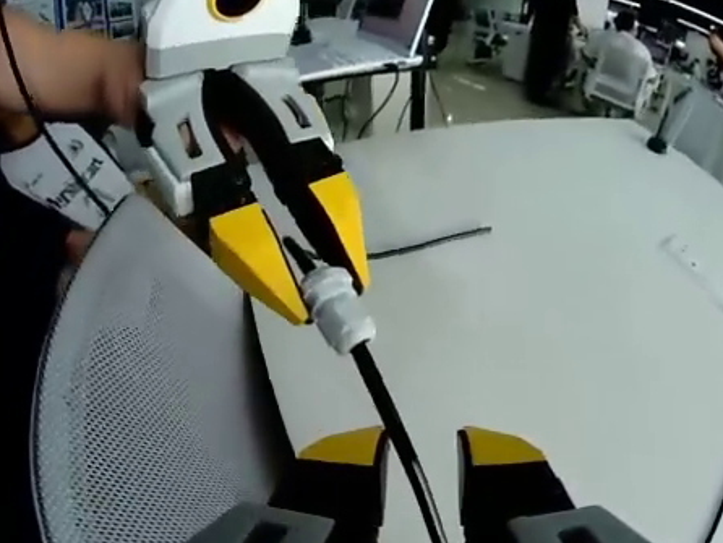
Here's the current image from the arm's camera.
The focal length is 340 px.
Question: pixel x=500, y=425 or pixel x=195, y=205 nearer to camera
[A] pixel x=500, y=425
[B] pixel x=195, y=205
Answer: [B] pixel x=195, y=205

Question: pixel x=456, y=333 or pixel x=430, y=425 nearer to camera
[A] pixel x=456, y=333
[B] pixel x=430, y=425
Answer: [B] pixel x=430, y=425

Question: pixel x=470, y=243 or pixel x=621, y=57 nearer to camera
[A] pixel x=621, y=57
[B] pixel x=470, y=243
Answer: [B] pixel x=470, y=243

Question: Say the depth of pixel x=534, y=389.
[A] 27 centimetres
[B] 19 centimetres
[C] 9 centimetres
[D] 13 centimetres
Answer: [A] 27 centimetres

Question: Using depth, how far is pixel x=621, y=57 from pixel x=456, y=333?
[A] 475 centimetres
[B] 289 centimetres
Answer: [B] 289 centimetres

